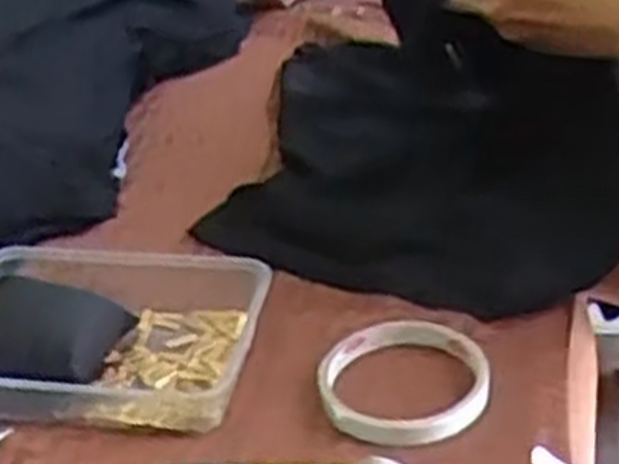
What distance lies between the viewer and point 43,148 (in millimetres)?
776

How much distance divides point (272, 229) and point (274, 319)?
0.105m

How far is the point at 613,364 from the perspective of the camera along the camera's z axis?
1.535 meters

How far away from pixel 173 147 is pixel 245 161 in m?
0.075

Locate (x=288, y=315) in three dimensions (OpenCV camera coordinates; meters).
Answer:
(-0.013, 0.049, 0.645)

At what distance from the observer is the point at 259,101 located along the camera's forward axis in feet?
3.121

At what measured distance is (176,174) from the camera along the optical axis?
32.78 inches

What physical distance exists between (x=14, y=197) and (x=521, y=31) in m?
0.352

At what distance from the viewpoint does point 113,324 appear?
600 millimetres

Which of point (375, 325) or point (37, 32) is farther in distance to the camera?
point (37, 32)

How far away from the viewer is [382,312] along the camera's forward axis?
61.8 centimetres

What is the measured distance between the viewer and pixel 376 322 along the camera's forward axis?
1.982 feet

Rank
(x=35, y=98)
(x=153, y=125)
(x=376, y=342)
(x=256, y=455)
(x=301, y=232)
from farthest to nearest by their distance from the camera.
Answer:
(x=153, y=125), (x=35, y=98), (x=301, y=232), (x=376, y=342), (x=256, y=455)

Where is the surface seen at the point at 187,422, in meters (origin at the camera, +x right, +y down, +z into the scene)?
(-0.062, 0.096, 0.553)

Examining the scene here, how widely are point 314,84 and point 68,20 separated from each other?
22.6 cm

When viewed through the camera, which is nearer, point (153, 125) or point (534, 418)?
point (534, 418)

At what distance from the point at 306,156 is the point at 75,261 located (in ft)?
0.762

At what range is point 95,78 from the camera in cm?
85.6

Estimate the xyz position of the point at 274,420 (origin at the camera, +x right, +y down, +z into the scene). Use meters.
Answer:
(-0.018, 0.096, 0.561)

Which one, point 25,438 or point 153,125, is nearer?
point 25,438

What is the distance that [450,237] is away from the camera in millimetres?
698

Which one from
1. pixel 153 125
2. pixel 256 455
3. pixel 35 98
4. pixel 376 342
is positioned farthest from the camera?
pixel 153 125

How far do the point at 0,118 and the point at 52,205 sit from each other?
0.249ft
